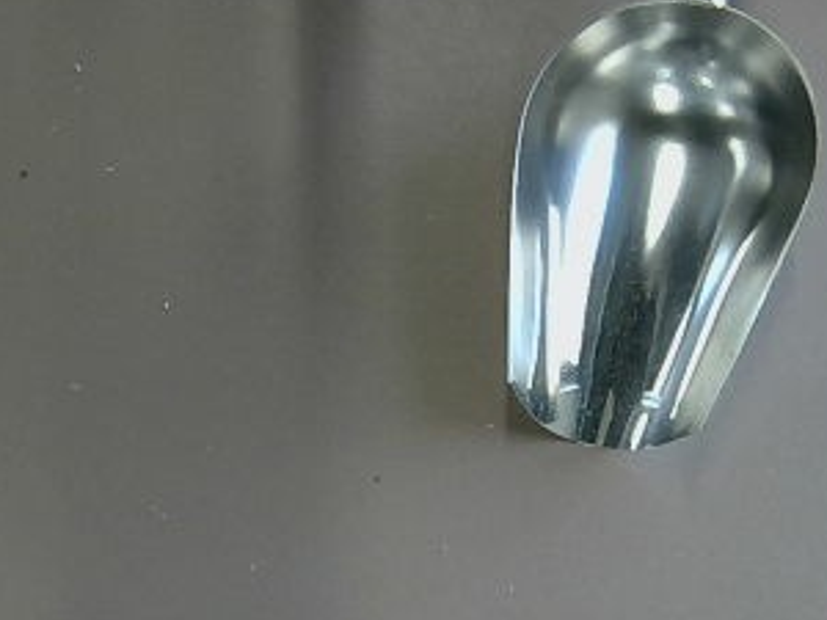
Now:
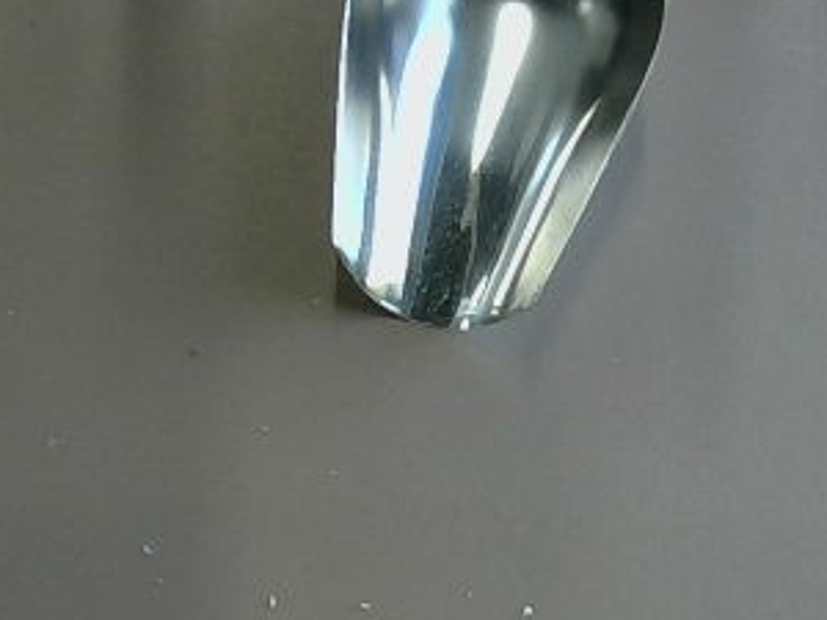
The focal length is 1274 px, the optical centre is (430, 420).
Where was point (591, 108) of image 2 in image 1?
[746, 241]
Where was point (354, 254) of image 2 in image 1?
[526, 386]
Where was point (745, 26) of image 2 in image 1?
out of view
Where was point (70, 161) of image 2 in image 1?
[257, 303]
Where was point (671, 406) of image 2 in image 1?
out of view
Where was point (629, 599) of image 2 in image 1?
out of view
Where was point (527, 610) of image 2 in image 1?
out of view
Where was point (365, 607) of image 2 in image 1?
out of view
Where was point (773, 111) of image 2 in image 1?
out of view
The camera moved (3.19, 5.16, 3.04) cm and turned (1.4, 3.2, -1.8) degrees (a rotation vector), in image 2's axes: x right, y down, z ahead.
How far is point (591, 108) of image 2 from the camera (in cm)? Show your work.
Same point in image 1: (746, 241)
Lens distortion: small
Corrected for the turn = (746, 241) rotated by (-1.4, -3.2, 1.8) degrees = (675, 283)
Shift in y = 283 - 108 = 175 px
Pixels from centre = 283 - 420 = -137 px
Depth = (focal length * move down - pixels from centre * move ahead) / shift = (1274 * 5.16 - (-137) * 3.04) / 175 = (6573.84 - (-416.48)) / 175 = 6990.32 / 175 = 39.9 cm
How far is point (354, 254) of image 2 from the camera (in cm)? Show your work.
Same point in image 1: (526, 386)
Lens distortion: small
Corrected for the turn = (526, 386) rotated by (-1.4, -3.2, 1.8) degrees = (455, 419)
Shift in y = 419 - 254 = 165 px
Pixels from centre = 419 - 420 = -1 px
Depth = (focal length * move down - pixels from centre * move ahead) / shift = (1274 * 5.16 - (-1) * 3.04) / 165 = (6573.84 - (-3.04)) / 165 = 6576.88 / 165 = 39.9 cm
